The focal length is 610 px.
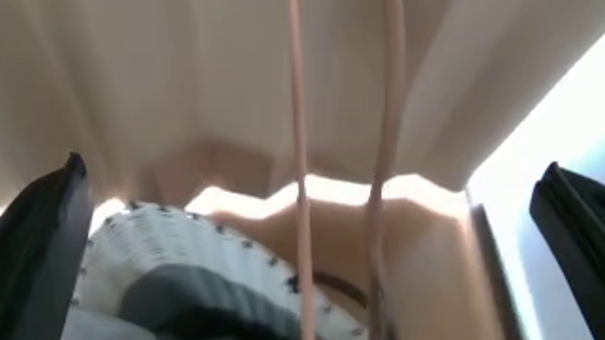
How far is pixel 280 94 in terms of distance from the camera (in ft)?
2.903

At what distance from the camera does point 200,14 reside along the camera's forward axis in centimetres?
69.0

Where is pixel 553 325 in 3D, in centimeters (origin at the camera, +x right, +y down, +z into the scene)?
(39.4, 24.6, 95.9)

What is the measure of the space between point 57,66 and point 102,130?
164mm

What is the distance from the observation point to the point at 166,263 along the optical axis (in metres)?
0.728

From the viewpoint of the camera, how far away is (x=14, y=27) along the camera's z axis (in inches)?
24.61

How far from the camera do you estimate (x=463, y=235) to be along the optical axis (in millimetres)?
1089

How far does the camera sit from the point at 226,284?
736 millimetres

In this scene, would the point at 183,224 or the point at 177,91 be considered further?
the point at 177,91

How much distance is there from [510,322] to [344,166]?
38.9 cm

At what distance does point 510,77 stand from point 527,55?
5.7cm

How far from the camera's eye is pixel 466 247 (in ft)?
3.544

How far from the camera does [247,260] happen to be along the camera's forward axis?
63.4 centimetres

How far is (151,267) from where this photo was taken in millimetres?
731

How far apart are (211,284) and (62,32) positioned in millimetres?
342

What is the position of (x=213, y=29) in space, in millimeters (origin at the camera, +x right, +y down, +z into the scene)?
(-104, -163, 721)

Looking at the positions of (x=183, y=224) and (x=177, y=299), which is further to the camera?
(x=177, y=299)

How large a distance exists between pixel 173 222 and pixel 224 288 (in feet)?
0.485

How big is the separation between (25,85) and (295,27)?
32.8cm

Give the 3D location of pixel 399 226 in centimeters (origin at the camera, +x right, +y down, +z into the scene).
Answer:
(17.0, 10.1, 108.0)
